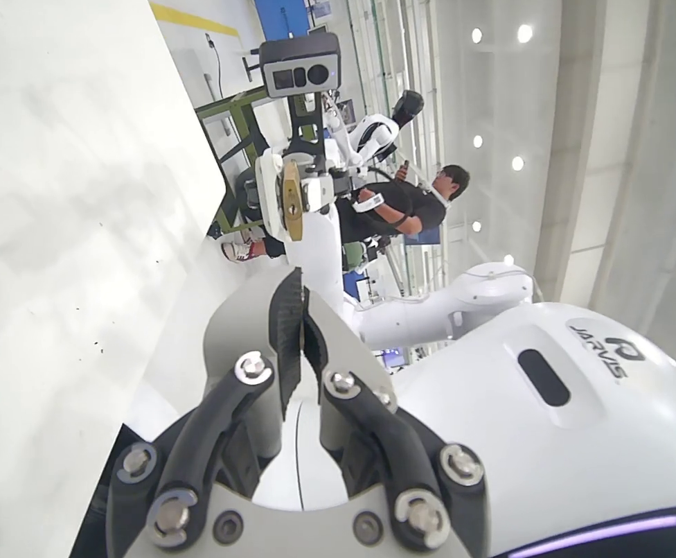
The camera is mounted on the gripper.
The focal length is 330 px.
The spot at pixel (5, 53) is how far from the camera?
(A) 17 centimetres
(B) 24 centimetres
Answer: (B)
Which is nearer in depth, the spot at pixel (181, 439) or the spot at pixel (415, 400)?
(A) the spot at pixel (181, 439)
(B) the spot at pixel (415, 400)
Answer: (A)
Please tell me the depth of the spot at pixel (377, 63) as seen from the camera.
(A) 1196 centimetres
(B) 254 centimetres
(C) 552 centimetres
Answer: (C)
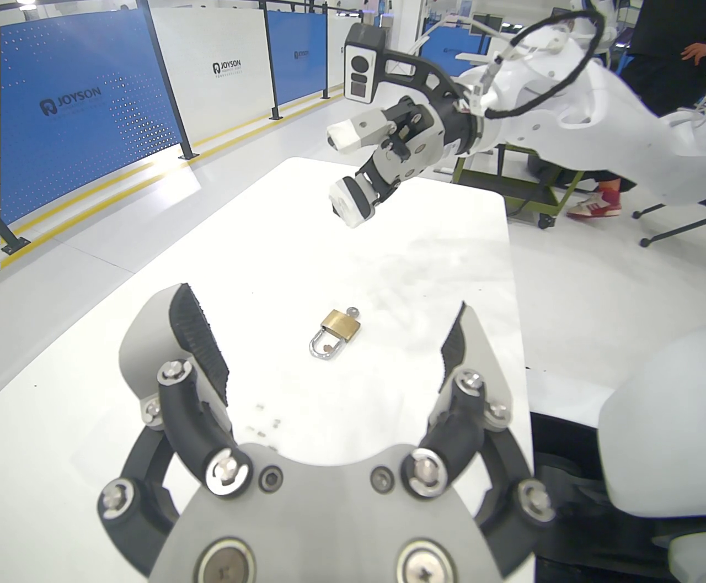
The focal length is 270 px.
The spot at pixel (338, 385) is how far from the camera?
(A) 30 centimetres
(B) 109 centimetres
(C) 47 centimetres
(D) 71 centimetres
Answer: (A)
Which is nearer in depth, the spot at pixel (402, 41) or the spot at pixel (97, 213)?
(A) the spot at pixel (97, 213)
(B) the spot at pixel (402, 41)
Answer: (A)
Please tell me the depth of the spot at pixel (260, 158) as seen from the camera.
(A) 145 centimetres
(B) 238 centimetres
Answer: (B)
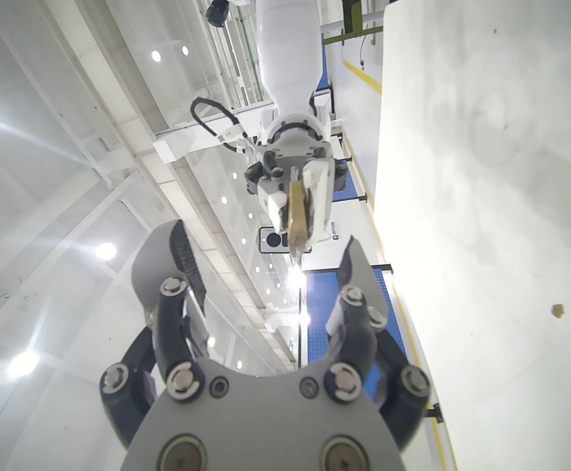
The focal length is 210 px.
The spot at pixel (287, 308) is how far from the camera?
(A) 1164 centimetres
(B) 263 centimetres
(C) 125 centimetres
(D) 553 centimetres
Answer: (D)
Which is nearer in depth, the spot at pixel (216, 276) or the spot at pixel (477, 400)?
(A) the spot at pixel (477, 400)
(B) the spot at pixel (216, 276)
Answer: (A)
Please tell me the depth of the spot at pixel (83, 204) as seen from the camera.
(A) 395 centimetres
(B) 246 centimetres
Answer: (B)
